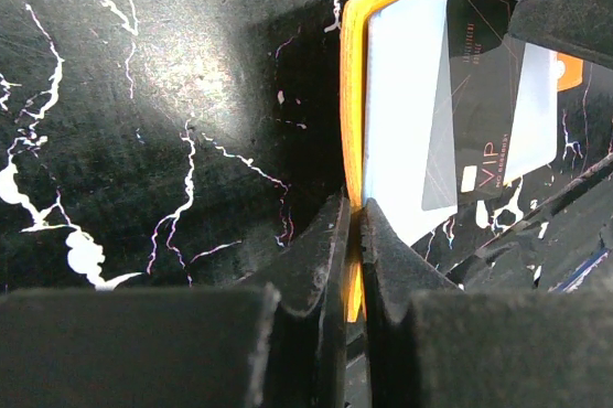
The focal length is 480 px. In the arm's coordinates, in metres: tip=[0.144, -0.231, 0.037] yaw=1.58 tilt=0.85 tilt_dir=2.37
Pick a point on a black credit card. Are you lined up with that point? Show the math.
Black credit card: at (484, 51)
Where the gripper would land, going straight down: (310, 182)
Offset right in the picture ≈ 0.071 m
Offset up in the picture ≈ 0.042 m
Picture right, in the arm's axes = (cos(yaw), sin(yaw)) = (cos(1.58), sin(1.58)) = (-0.009, 1.000)
Picture up, in the arm's axes = (-sin(yaw), cos(yaw)) = (-1.000, -0.009)
Move = offset right · picture right + offset up · picture up = 0.071 · (-0.009, 1.000) + 0.042 · (-1.000, -0.009) = (-0.043, 0.071) m
New position = tip + move = (0.144, -0.231) + (-0.043, 0.071) = (0.101, -0.160) m
Distance to move = √((-0.043)² + 0.071²) = 0.083 m
Lined up (within 0.02 m)? 0.083 ≥ 0.02, so no
